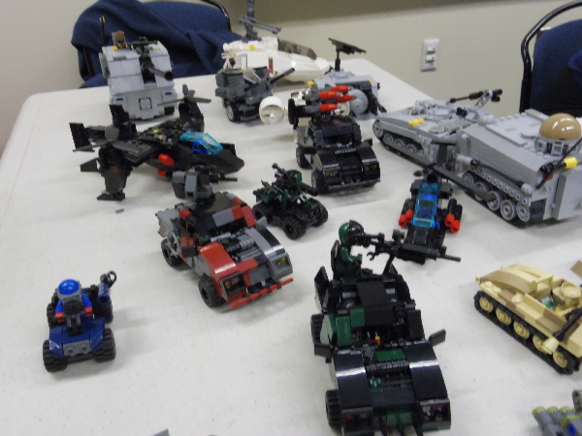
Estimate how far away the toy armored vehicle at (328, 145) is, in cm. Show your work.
Endpoints: (314, 85), (346, 189)
True size: about 10.9 cm
Size in the image = sqrt((346 - 314)^2 + (189 - 85)^2) = 109 px
Focal length: about 540 px
Distance = focal length * true size / size in the image = 540 * 10.9 / 109 = 54.0 cm
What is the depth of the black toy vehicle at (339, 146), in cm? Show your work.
Endpoints: (314, 84), (346, 189)
True size: about 10.9 cm
Size in the image = sqrt((346 - 314)^2 + (189 - 84)^2) = 110 px
Distance = focal length * true size / size in the image = 540 * 10.9 / 110 = 53.5 cm
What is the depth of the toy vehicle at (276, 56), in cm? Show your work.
Endpoints: (223, 45), (329, 70)
True size: about 16.8 cm
Size in the image = sqrt((329 - 223)^2 + (70 - 45)^2) = 109 px
Distance = focal length * true size / size in the image = 540 * 16.8 / 109 = 83.2 cm
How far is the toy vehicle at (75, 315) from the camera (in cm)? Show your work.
Endpoints: (65, 279), (65, 368)
True size: about 5.7 cm
Size in the image = 368 - 279 = 89 px
Distance = focal length * true size / size in the image = 540 * 5.7 / 89 = 34.6 cm
